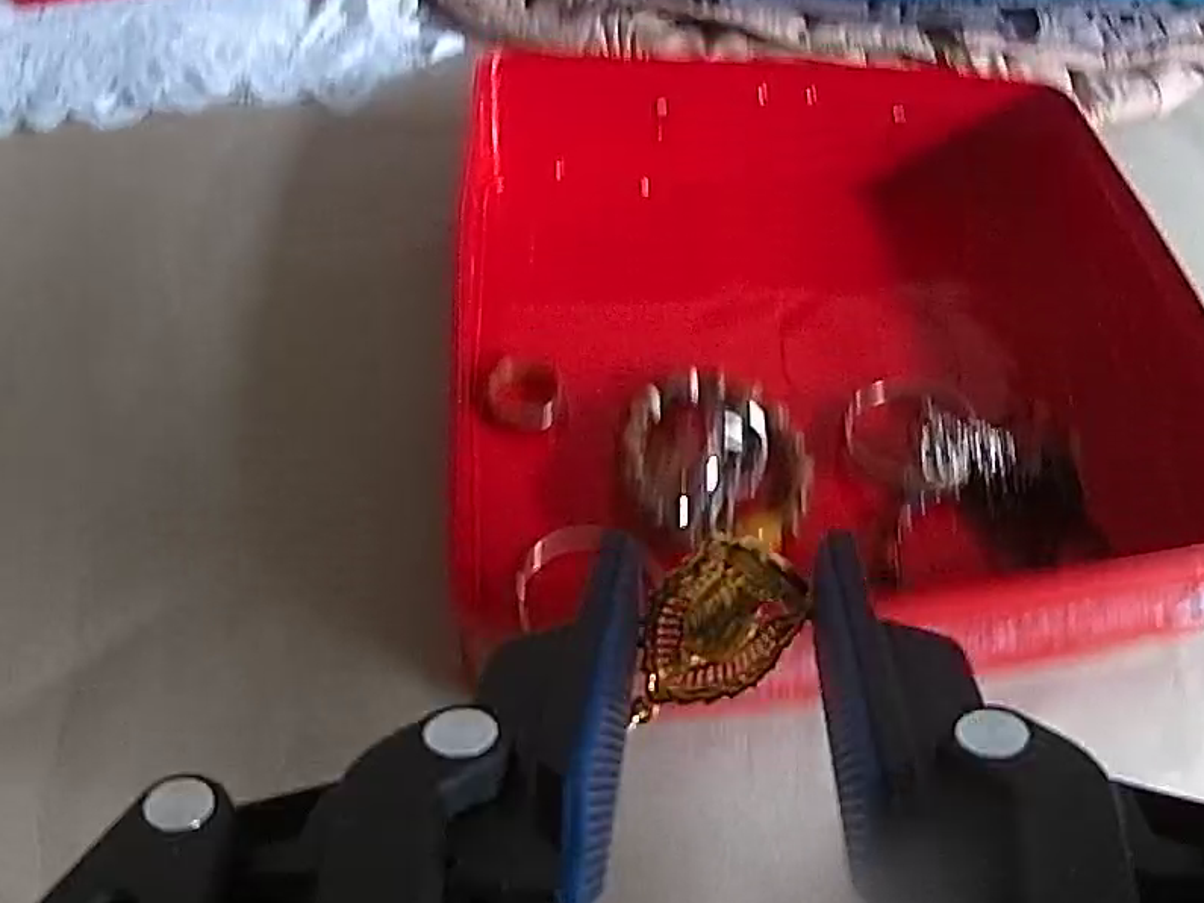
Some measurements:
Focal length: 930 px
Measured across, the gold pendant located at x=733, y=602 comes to 1.8cm.
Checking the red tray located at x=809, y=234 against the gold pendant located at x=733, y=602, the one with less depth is the gold pendant.
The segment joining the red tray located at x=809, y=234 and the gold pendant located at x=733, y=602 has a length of 28.3cm.
